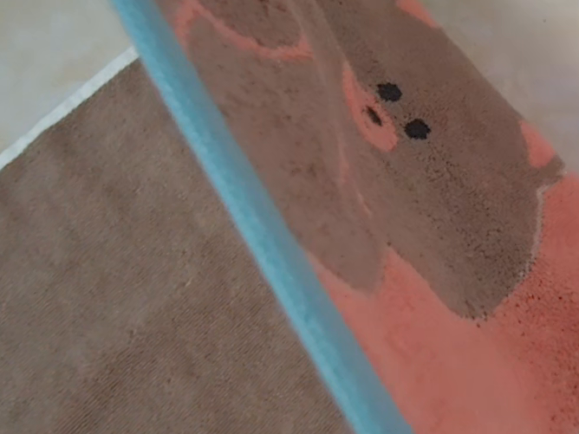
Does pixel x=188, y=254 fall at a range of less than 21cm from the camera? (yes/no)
No.
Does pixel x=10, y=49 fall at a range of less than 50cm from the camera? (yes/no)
Yes.
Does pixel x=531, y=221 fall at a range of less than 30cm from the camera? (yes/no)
Yes.
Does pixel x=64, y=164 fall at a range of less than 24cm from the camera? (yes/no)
No.
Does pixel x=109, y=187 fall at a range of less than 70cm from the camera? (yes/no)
Yes.
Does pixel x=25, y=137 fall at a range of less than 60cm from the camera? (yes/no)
Yes.
